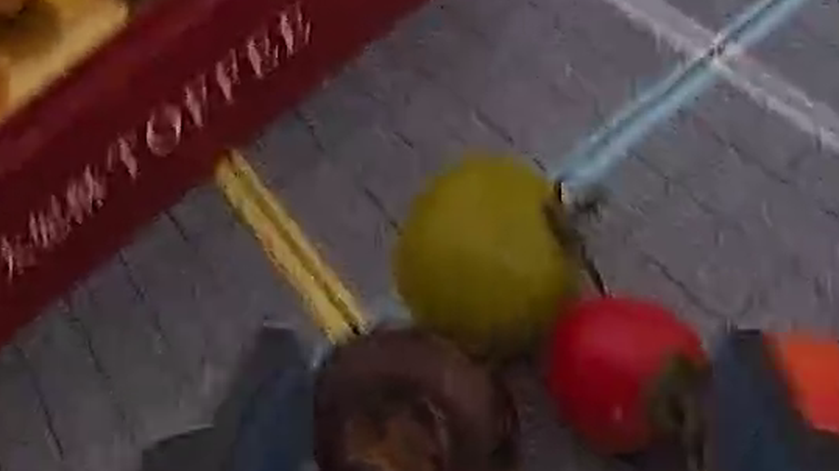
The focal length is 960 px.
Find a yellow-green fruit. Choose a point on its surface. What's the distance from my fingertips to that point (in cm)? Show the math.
Where the fingertips would meet: pixel (514, 371), depth: about 12.9 cm
Yellow-green fruit: pixel (487, 250), depth: about 17.0 cm
Ahead = object depth - fingertip depth = 17.0 - 12.9 = 4.1 cm
Right of the fingertips: about -0.5 cm
Down from the fingertips: about -1.1 cm
Total distance = sqrt(ahead^2 + right^2 + down^2) = sqrt(4.1^2 + (-0.5)^2 + (-1.1)^2) = 4.3 cm
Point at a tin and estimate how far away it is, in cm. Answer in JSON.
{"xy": [141, 141], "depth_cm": 21.6}
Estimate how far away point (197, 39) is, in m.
0.216
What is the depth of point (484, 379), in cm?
16.2
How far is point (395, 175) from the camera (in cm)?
22.7
